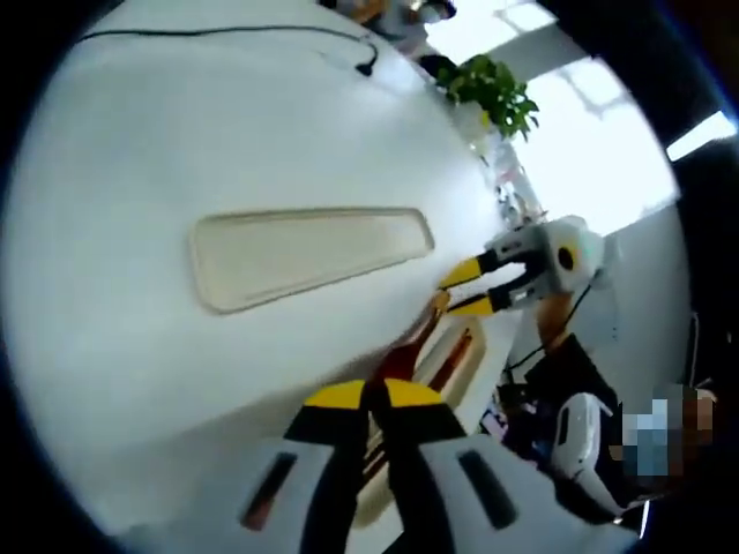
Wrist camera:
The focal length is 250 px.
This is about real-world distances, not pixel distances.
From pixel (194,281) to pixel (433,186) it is 344 millimeters.
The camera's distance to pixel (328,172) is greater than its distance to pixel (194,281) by 96 millimeters.
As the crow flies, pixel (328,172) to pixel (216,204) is 106 millimeters.
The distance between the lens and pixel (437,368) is 216 millimeters.
